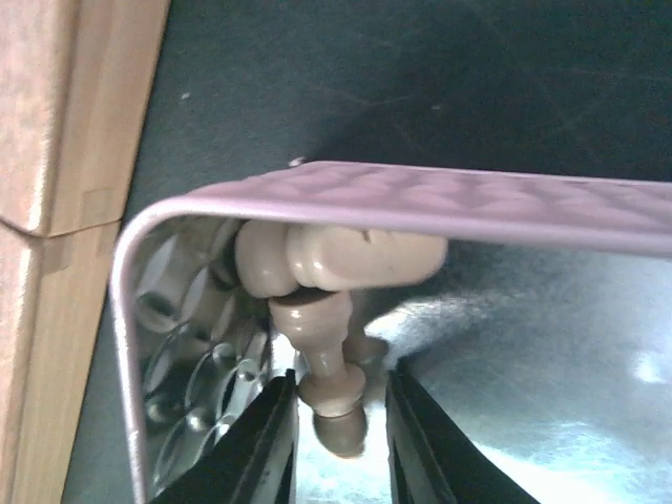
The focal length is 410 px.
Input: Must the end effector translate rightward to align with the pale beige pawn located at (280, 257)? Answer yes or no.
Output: No
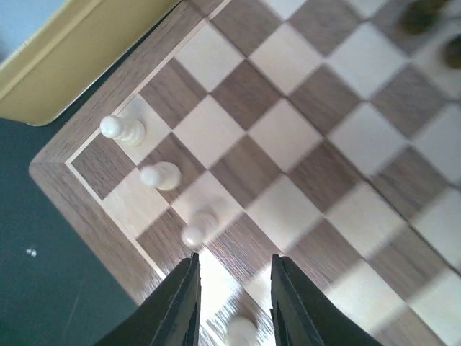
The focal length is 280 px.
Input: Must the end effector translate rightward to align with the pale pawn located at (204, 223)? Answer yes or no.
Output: No
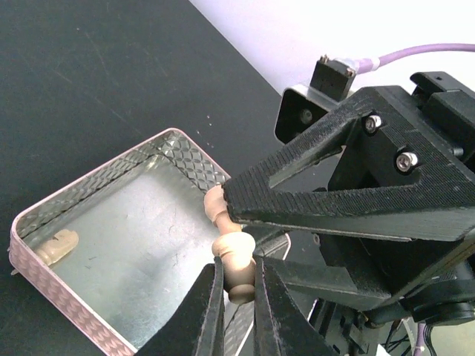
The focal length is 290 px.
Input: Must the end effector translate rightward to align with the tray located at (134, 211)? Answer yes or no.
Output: No
